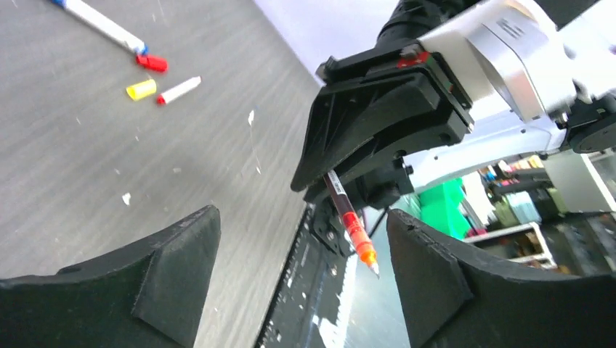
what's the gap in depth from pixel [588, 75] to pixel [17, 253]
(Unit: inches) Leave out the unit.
2.6
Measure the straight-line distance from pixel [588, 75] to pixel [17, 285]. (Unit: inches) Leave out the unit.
8.4
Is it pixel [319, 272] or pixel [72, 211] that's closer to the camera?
pixel [72, 211]
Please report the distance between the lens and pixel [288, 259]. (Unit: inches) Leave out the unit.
16.4
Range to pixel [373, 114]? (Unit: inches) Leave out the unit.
7.6
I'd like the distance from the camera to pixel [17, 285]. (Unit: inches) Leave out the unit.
1.8
